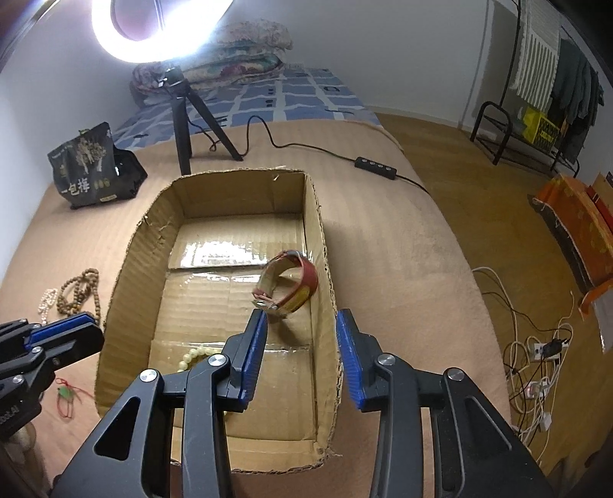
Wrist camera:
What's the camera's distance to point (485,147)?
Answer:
I'd estimate 122.9 cm.
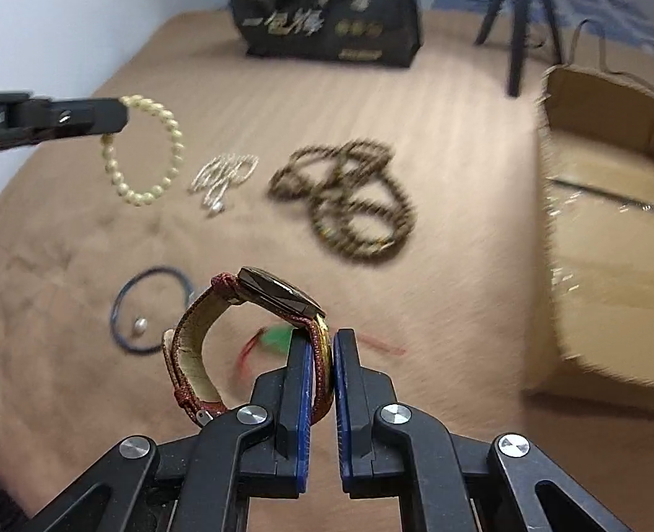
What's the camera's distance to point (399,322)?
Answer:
I'd estimate 21.9 cm.
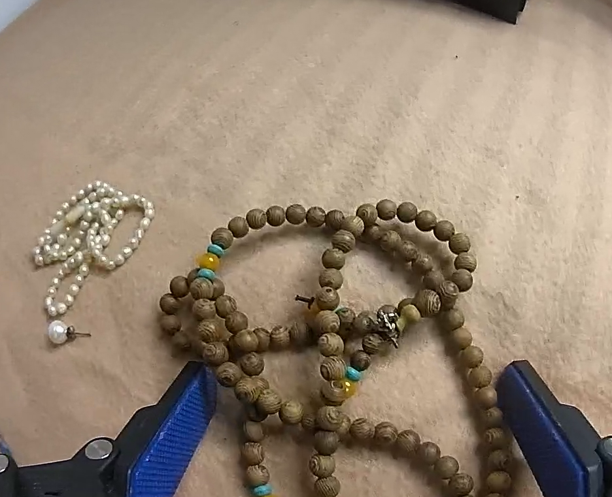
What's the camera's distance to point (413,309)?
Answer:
I'd estimate 10.5 cm.
